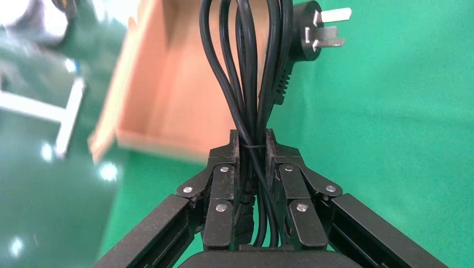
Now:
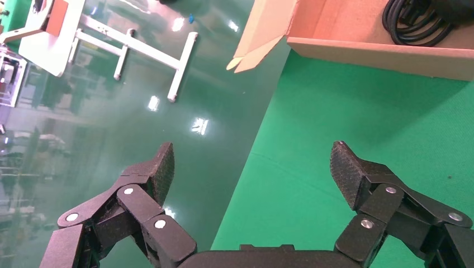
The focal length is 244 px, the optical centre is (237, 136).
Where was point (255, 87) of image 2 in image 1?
hidden
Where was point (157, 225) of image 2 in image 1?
on the gripper
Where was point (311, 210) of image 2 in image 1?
out of view
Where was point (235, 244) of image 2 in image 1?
out of view
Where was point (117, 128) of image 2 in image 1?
out of view
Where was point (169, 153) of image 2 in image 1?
on the gripper
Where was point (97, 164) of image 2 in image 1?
out of view
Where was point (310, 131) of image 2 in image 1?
hidden
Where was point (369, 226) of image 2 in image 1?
on the gripper
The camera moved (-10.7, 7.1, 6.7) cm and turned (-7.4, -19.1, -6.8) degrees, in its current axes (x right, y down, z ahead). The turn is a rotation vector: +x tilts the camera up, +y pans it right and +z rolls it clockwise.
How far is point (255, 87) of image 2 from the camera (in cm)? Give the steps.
In image 1: hidden, so can't triangulate
Depth ≈ 114.7 cm
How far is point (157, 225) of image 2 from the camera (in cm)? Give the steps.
In image 1: it moves with the camera, so can't triangulate
Depth ≈ 8.7 cm
